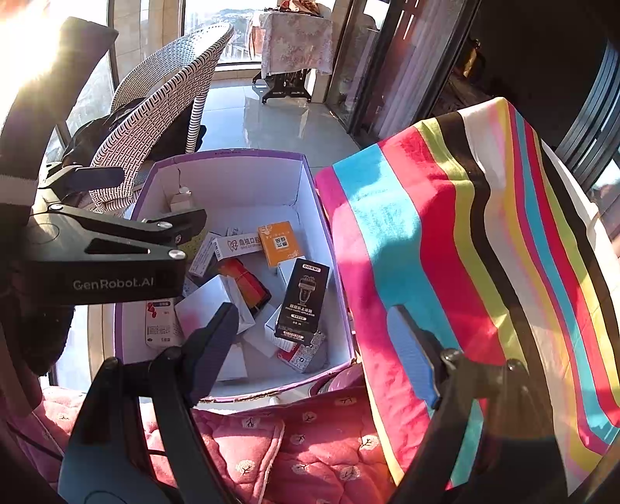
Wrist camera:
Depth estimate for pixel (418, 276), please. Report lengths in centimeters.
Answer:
21.9 centimeters
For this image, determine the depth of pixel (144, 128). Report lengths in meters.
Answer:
0.296 meters
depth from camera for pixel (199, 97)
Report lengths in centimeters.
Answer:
38.2 centimeters
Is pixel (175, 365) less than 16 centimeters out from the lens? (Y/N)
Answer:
Y
